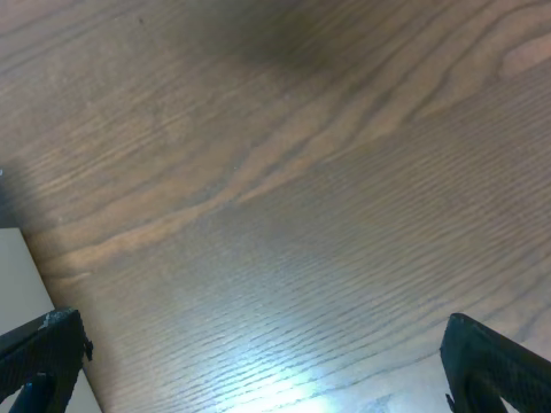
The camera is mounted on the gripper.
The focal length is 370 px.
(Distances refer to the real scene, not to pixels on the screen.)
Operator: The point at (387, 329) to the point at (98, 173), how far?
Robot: 26.7 cm
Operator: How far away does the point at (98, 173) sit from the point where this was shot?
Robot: 31.0 cm
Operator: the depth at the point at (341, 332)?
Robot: 29.2 cm
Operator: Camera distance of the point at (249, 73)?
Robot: 30.0 cm
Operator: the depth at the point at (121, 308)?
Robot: 30.7 cm
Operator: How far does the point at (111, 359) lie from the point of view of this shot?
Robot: 30.8 cm
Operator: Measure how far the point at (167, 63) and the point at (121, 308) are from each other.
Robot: 20.9 cm
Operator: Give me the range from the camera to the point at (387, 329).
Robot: 28.9 cm
